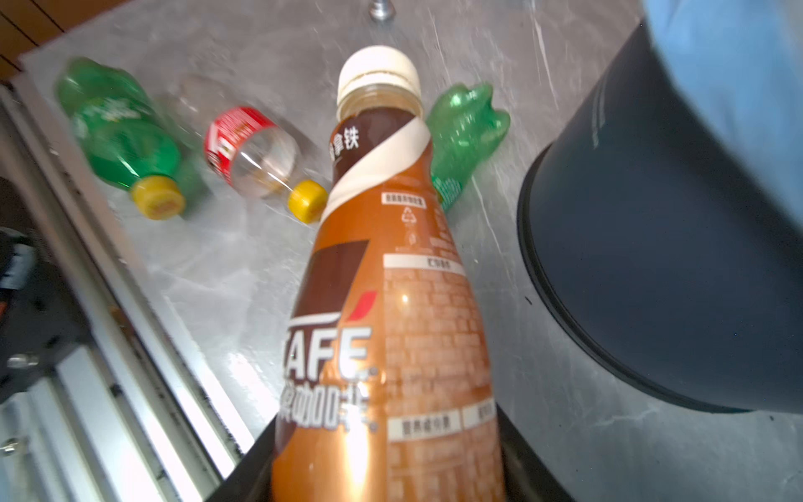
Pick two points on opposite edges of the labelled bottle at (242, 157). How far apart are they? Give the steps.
Physical span ~ 5.5 cm
Edge pixels: (225, 179), (272, 121)
Span in the image = sqrt((272 - 225)**2 + (179 - 121)**2) = 75 px
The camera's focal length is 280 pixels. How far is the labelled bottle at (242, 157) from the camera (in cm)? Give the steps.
Depth = focal length * physical span / span in the image = 280 * 5.5 / 75 = 20.5 cm
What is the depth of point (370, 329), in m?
0.06
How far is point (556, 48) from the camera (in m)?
0.32
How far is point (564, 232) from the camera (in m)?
0.18
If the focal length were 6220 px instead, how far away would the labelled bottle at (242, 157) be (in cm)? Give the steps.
Depth = focal length * physical span / span in the image = 6220 * 5.5 / 75 = 456.1 cm
